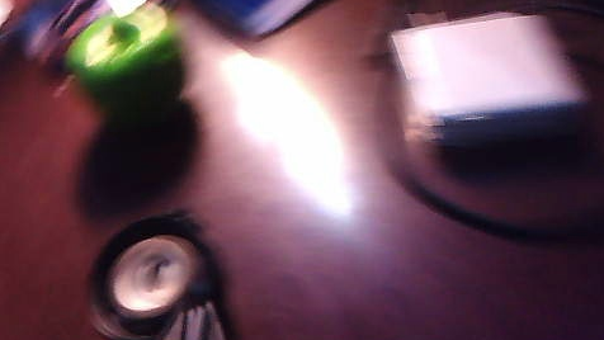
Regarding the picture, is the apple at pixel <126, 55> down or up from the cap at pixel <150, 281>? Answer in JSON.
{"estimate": "up"}
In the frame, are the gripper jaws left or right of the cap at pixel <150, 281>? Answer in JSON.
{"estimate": "right"}
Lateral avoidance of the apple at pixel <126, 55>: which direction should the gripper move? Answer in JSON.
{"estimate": "right"}
